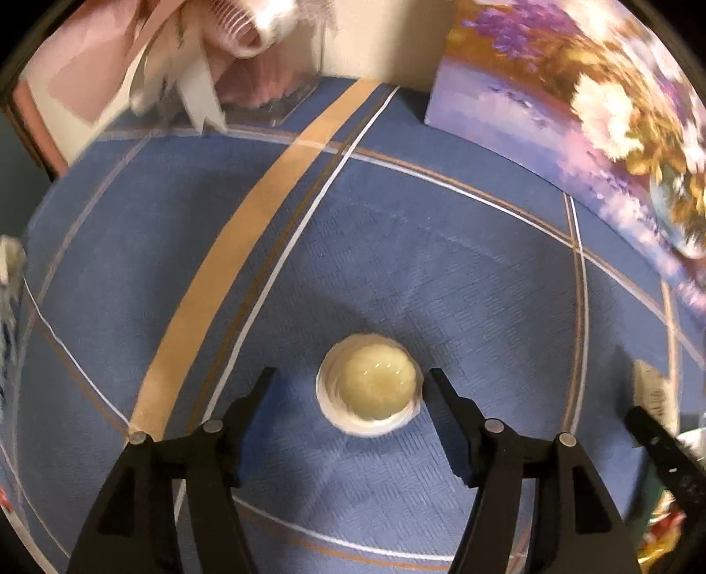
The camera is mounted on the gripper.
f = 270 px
**Question:** How far away does the surface at (279, 414) sit from the point where this was shot?
**Answer:** 113 millimeters.

**Question:** Which of the tablecloth located at (397, 264) and the surface at (429, 473) is at the greater distance from the camera?
**Answer:** The tablecloth located at (397, 264).

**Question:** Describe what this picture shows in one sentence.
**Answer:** A black gripper is positioned around a small round pale yellow item on a striped blue cloth, with a floral picture and some pinkish ribbon-like material near the top.

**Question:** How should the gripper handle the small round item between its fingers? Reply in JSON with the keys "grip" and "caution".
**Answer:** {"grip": "close gently on opposite sides of the rim", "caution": "avoid squeezing hard, as it may be soft or deform"}

**Question:** Is the surface at (428, 295) farther from the camera than the pale yellow jelly cup located at (369, 388), or is it the other way around?
**Answer:** The surface at (428, 295).

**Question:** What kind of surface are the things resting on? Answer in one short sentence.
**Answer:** They are on a blue cloth with tan and white stripes.

